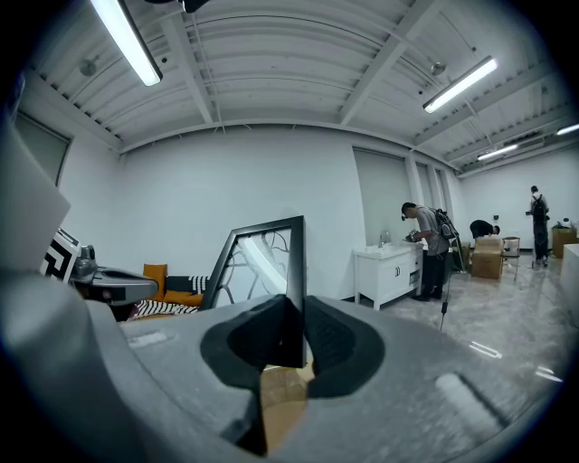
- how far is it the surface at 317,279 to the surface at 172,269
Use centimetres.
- 195.5 cm.
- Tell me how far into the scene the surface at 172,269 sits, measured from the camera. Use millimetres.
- 1407 mm.
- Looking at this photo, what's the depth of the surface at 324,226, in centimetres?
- 181.1 cm.
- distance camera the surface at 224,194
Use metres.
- 1.590 m.
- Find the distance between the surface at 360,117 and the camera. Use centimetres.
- 173.9 cm.
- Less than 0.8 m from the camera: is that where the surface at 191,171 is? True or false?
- False.
